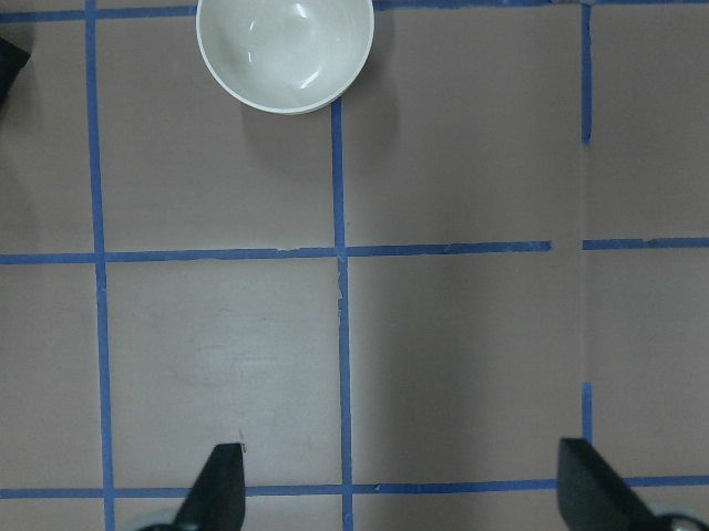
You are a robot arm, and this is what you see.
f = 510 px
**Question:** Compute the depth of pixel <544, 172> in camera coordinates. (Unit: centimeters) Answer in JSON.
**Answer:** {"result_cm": 50.1}

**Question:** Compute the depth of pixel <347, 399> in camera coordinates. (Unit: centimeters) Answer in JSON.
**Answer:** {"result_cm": 51.0}

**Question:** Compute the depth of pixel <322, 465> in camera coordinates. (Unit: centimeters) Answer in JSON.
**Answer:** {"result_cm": 51.2}

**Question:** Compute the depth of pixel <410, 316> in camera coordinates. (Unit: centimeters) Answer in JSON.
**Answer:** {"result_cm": 50.7}

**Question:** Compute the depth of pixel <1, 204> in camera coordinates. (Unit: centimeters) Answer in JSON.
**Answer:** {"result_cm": 50.7}

